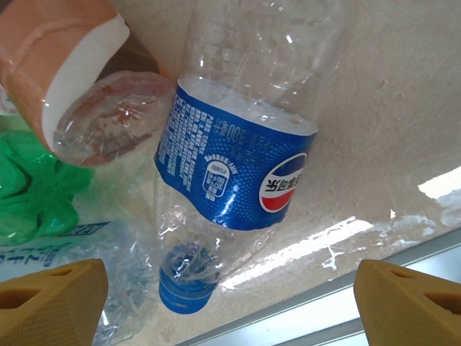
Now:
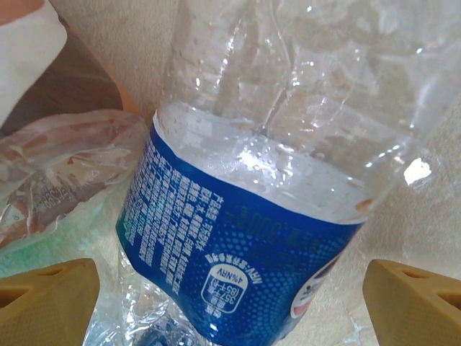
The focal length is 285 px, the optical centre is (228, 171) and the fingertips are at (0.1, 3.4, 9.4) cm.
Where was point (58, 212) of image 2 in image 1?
[117, 149]
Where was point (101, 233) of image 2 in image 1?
[144, 179]
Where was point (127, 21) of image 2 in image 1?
[165, 24]
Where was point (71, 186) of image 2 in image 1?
[127, 133]
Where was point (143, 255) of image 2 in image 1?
[169, 169]
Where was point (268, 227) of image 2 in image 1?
[238, 133]
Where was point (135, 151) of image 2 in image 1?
[167, 106]
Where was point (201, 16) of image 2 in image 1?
[201, 14]
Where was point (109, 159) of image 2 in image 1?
[152, 113]
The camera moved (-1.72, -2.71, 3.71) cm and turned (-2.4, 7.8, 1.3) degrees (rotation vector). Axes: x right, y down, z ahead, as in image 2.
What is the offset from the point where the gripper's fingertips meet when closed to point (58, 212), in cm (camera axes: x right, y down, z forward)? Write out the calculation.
In image 1: (117, 149)
Lens distortion: small
Corrected for the turn = (117, 149) rotated by (2.4, -7.8, -1.3) degrees = (68, 138)
Shift in y = 138 − 212 = -74 px
Pixels from centre = 138 − 171 = -33 px
Depth = (focal length × move down − pixels from centre × move ahead) ÷ shift = (285 × (-2.71) − (-33) × 3.71) ÷ (-74) = (-772.35 − (-122.43)) ÷ (-74) = -649.92 ÷ (-74) = 8.8 cm
Right of the camera = (x − centre x) × depth ÷ focal length = (58 − 228) × 8.8 ÷ 285 = -5.2 cm
Down from the camera = (y − centre y) × depth ÷ focal length = (212 − 171) × 8.8 ÷ 285 = 1.3 cm
Offset = (right, down, depth) − fingertips = (-5.2, 1.3, 8.8) − (0.1, 3.4, 9.4) = (-5.3, -2.1, -0.6) cm
Between the fingers? no
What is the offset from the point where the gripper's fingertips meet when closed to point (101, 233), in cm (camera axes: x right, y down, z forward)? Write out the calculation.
In image 1: (144, 179)
Lens distortion: small
Corrected for the turn = (144, 179) rotated by (2.4, -7.8, -1.3) degrees = (100, 170)
Shift in y = 170 − 233 = -63 px
Pixels from centre = 170 − 171 = -1 px
Depth = (focal length × move down − pixels from centre × move ahead) ÷ shift = (285 × (-2.71) − (-1) × 3.71) ÷ (-63) = (-772.35 − (-3.71)) ÷ (-63) = -768.64 ÷ (-63) = 12.2 cm
Right of the camera = (x − centre x) × depth ÷ focal length = (101 − 228) × 12.2 ÷ 285 = -5.4 cm
Down from the camera = (y − centre y) × depth ÷ focal length = (233 − 171) × 12.2 ÷ 285 = 2.7 cm
Offset = (right, down, depth) − fingertips = (-5.4, 2.7, 12.2) − (0.1, 3.4, 9.4) = (-5.5, -0.7, 2.8) cm
Between the fingers? no
